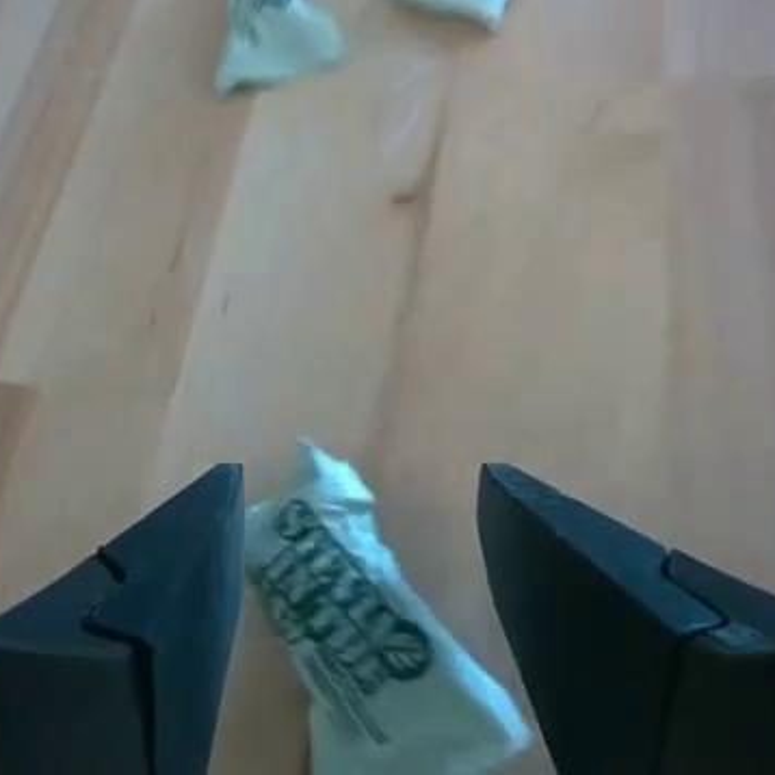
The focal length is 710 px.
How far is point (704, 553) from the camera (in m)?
0.106
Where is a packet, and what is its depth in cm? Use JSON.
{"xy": [282, 46], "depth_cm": 16.6}
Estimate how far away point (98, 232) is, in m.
0.162
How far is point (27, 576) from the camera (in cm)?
13.0
